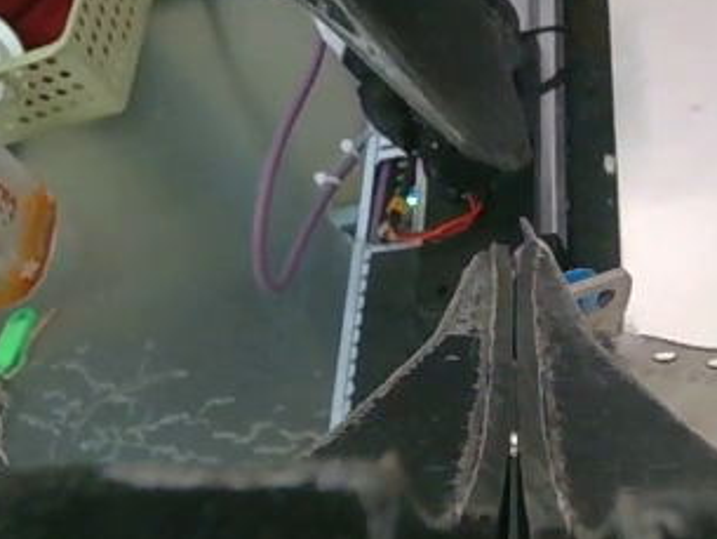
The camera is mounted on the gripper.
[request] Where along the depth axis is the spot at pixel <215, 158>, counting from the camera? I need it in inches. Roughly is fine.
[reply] 29 in
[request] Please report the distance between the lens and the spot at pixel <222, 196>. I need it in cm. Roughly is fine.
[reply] 70 cm
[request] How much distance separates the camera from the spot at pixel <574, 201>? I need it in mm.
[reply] 587 mm
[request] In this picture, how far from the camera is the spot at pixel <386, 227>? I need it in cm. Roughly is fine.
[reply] 63 cm
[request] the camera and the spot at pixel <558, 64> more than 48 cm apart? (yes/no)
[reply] yes
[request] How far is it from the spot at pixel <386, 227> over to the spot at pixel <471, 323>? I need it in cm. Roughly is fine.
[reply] 52 cm
